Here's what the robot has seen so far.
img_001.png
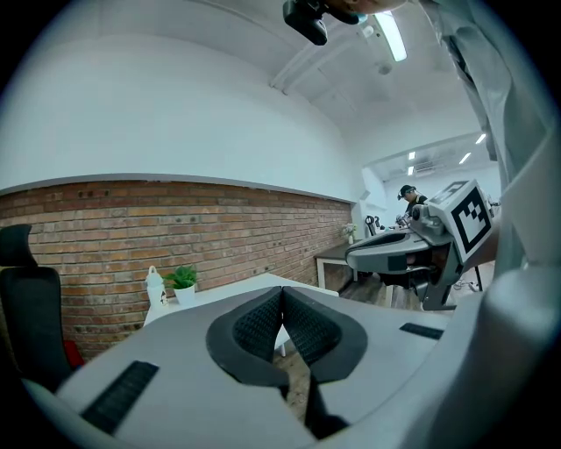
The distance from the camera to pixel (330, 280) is 173 centimetres.
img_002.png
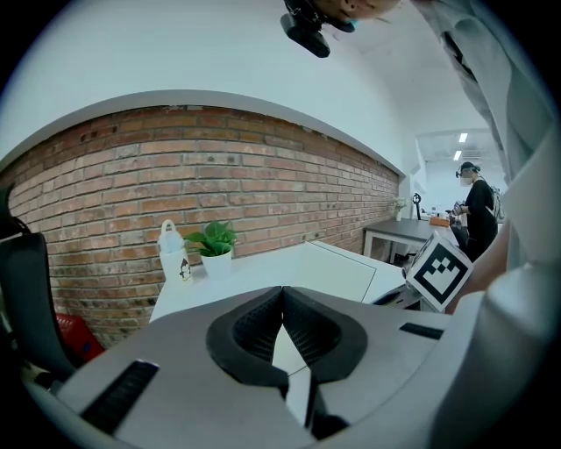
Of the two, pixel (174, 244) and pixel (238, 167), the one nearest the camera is pixel (174, 244).
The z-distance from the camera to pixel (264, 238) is 67 centimetres.
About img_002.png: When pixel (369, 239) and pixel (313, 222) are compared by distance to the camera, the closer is pixel (313, 222).
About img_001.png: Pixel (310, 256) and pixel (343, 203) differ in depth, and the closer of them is pixel (310, 256).
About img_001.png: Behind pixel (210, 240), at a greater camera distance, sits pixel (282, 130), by 43 centimetres.
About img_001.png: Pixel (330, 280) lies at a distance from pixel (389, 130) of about 342 centimetres.
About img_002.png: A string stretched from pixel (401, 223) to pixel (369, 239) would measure 70 centimetres.
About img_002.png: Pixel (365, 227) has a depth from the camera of 120 centimetres.
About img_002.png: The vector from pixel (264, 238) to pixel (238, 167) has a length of 36 centimetres.
